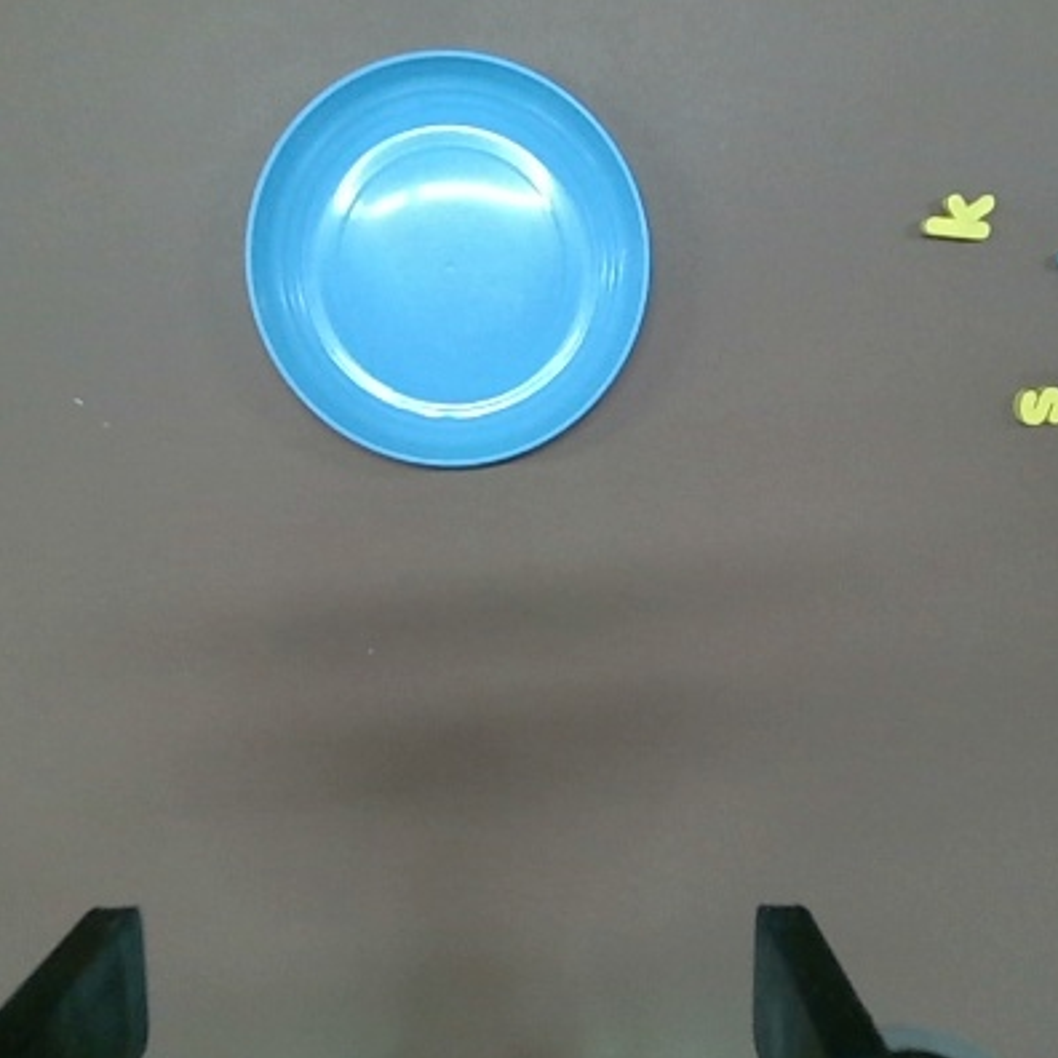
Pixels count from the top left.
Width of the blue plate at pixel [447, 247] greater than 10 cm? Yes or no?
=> Yes.
